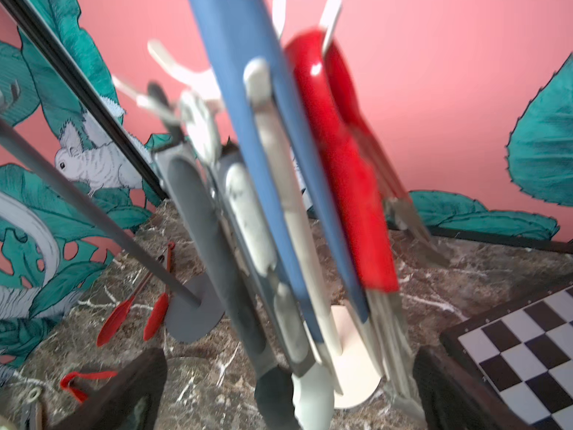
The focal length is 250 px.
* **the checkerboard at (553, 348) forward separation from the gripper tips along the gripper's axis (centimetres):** 14.8
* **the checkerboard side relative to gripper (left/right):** right
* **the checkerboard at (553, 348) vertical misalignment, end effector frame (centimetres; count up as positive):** -18.6
